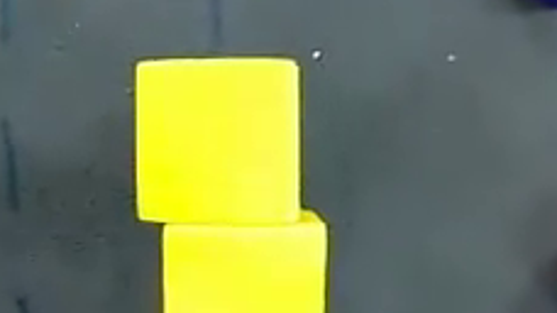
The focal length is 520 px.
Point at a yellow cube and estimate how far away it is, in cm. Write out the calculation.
Pixel: (218, 121)
Edges: (217, 59), (217, 223)
Span in pixels = 223 - 59 = 164 px
Real span ~ 3.1 cm
Depth = focal length * real span / span in pixels = 520 * 3.1 / 164 = 9.8 cm
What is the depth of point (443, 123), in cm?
17.4
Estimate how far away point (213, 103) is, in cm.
9.4
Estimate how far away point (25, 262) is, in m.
0.191
